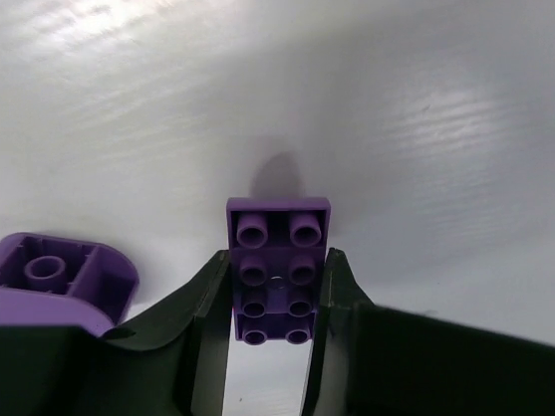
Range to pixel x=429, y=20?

about 11.7 centimetres

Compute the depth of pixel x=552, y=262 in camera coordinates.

about 16.7 centimetres

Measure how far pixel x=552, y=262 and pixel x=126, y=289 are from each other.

about 18.4 centimetres

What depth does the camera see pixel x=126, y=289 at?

about 16.7 centimetres

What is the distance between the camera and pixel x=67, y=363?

about 3.6 centimetres

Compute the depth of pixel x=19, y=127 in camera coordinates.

about 13.5 centimetres

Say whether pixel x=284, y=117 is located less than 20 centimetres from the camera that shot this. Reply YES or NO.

YES

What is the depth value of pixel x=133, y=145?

about 13.9 centimetres

